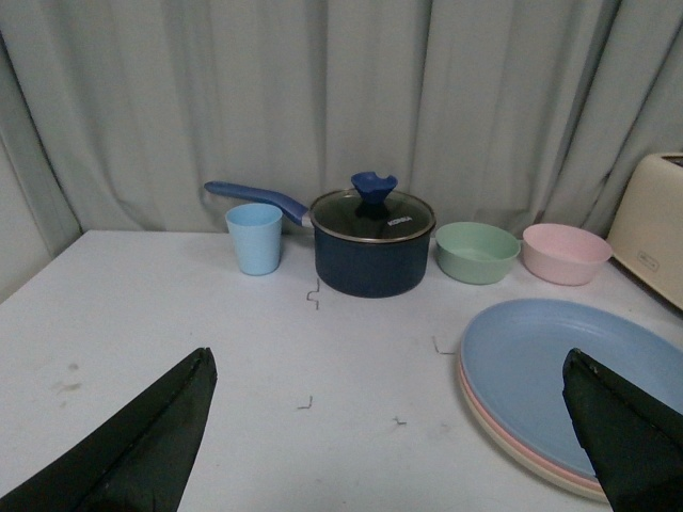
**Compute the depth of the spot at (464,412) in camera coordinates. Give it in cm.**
~39.9 centimetres.

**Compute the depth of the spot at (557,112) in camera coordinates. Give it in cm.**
~57.0 centimetres.

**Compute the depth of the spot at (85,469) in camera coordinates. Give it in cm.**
~6.3 centimetres.

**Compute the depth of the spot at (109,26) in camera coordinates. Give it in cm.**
~52.2 centimetres.

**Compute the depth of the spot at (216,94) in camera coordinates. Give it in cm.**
~57.3 centimetres.

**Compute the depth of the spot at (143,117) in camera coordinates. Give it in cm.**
~57.9 centimetres.

